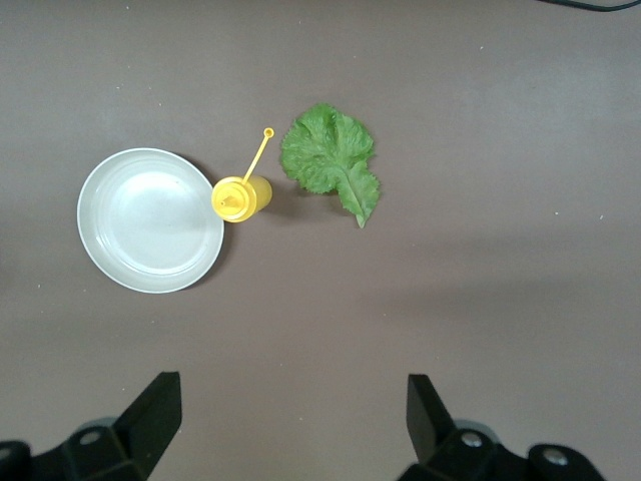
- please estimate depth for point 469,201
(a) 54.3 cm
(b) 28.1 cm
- (a)
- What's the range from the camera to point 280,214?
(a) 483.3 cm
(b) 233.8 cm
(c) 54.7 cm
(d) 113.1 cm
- (c)
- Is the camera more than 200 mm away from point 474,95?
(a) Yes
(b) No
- (a)
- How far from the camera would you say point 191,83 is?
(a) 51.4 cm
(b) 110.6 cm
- (a)
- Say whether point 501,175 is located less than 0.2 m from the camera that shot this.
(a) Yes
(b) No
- (b)
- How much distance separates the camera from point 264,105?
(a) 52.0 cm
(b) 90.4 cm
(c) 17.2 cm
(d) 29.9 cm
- (a)
